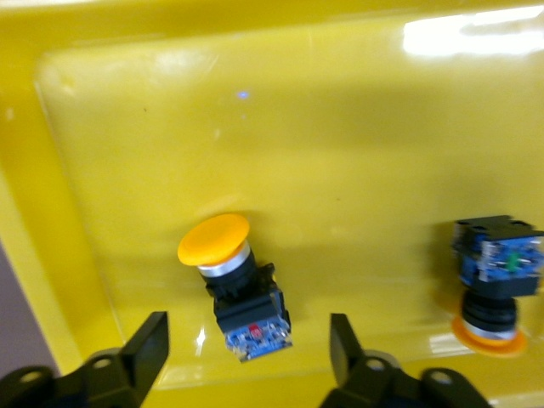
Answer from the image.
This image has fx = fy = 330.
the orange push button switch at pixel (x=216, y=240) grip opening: 39 mm.
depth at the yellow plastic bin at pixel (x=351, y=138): 174 mm.
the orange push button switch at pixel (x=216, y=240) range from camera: 168 mm.
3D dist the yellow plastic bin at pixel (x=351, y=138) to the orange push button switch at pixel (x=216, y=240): 88 mm.
